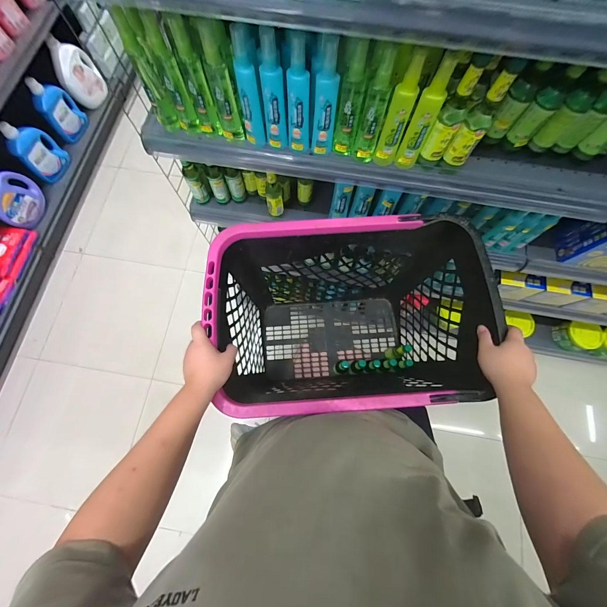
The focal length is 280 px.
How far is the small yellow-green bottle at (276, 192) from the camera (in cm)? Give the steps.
Endpoints: (272, 173), (276, 217)
Real size ~ 10.5 cm
Size in the image = sqrt((276 - 272)**2 + (217 - 173)**2) = 44 px
Distance from the camera = focal length * real size / size in the image = 280 * 10.5 / 44 = 66.8 cm
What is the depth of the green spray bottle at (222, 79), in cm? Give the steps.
Endpoints: (207, 18), (232, 140)
Real size ~ 19.8 cm
Size in the image = sqrt((232 - 207)**2 + (140 - 18)**2) = 125 px
Distance from the camera = focal length * real size / size in the image = 280 * 19.8 / 125 = 44.4 cm
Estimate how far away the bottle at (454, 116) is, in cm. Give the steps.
Endpoints: (486, 55), (424, 163)
Real size ~ 19.0 cm
Size in the image = sqrt((486 - 424)**2 + (163 - 55)**2) = 125 px
Distance from the camera = focal length * real size / size in the image = 280 * 19.0 / 125 = 42.6 cm
